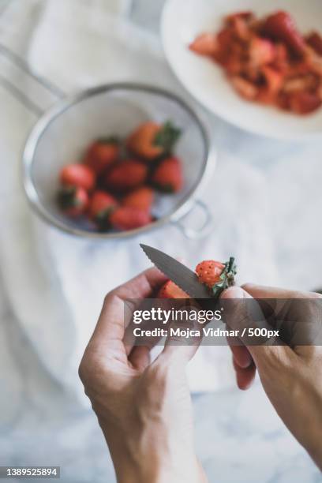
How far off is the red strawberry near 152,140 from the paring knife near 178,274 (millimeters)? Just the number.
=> 368
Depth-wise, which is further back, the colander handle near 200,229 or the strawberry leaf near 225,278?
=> colander handle
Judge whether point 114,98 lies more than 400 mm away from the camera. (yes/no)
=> Yes.
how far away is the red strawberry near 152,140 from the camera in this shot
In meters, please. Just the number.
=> 0.858
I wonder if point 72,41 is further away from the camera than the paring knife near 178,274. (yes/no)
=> Yes.
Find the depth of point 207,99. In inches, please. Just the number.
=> 33.0
